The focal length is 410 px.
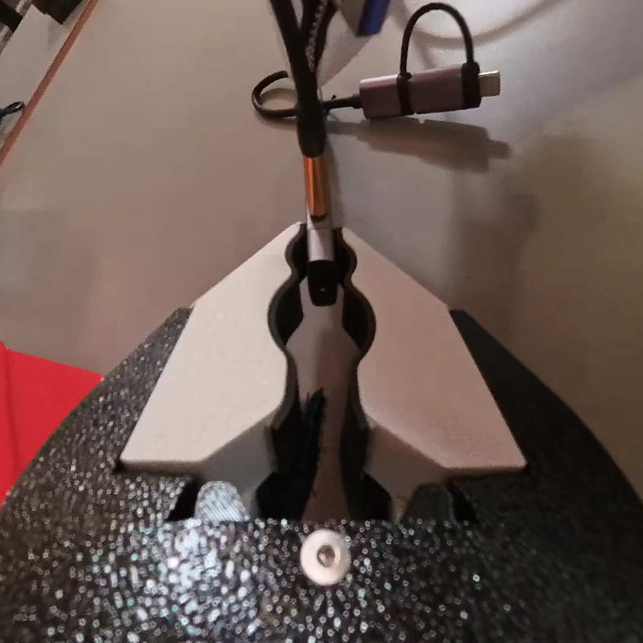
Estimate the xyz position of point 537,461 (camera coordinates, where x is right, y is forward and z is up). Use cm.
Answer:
(3.4, 6.8, -2.1)

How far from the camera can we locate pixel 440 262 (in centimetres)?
14.6

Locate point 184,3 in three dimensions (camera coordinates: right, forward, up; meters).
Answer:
(-0.103, 0.280, 0.242)

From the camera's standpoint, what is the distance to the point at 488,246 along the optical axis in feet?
0.46

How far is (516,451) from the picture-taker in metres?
0.07

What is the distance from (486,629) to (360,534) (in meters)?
0.02

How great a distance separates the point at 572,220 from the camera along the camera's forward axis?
0.423 feet

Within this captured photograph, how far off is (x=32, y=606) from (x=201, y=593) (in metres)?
0.02

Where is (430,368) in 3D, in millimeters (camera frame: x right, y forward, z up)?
(21, 82, -8)

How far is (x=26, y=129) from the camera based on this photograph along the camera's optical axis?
351mm

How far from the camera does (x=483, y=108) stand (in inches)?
5.94

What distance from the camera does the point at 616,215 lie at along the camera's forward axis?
0.12m

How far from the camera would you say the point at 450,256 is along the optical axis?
145 millimetres

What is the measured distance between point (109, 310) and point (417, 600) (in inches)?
8.77

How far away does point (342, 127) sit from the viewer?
18.2 centimetres

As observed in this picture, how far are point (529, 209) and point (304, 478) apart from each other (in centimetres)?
12.1

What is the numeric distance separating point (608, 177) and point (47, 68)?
0.48m
